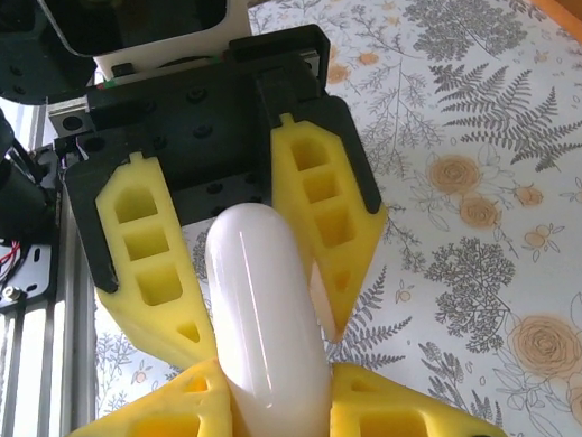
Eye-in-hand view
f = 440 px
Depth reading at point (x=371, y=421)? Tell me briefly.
About 2.7 inches from the camera.
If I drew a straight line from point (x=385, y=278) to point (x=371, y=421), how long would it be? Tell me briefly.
About 10.4 inches, straight-line.
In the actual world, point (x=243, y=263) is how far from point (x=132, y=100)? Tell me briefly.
~2.8 inches
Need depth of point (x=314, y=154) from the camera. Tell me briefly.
Depth: 5.3 inches.
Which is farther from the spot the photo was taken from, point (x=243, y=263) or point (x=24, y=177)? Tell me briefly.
Point (x=24, y=177).
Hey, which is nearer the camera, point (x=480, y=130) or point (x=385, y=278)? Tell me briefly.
Pretty sure it's point (x=385, y=278).
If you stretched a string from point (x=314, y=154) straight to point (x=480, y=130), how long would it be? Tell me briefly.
About 11.9 inches, straight-line.
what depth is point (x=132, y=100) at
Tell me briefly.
Close to 5.2 inches.
